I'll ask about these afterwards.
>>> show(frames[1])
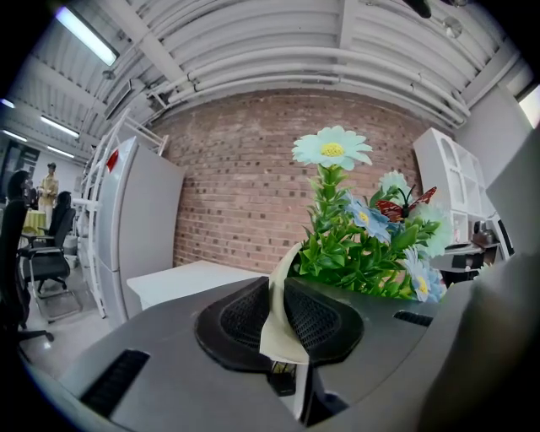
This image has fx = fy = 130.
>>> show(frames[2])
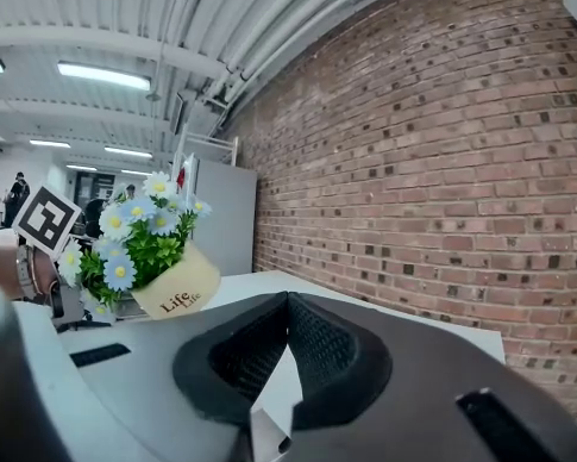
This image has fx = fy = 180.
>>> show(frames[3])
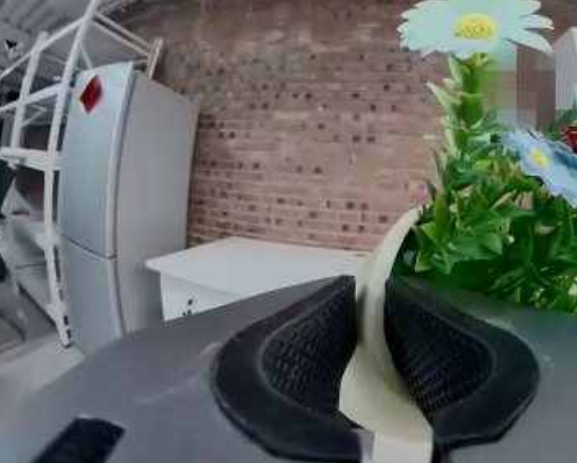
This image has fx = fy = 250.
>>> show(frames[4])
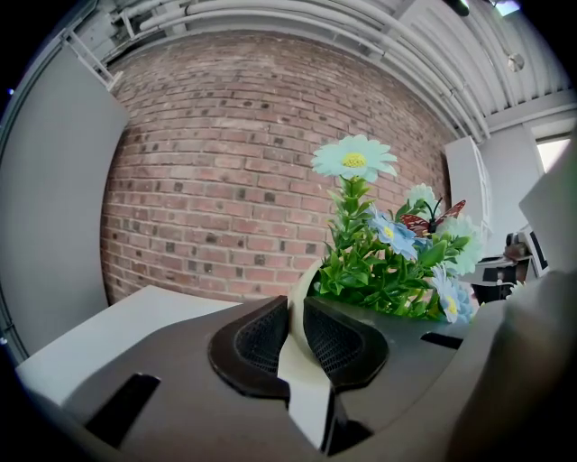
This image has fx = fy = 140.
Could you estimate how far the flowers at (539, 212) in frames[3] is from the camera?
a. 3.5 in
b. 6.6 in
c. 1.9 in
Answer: a. 3.5 in
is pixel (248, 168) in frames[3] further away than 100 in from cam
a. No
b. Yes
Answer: a. No
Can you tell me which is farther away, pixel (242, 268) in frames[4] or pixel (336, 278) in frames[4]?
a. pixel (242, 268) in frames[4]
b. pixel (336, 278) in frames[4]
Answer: a. pixel (242, 268) in frames[4]
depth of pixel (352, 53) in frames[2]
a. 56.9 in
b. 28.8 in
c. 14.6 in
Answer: b. 28.8 in
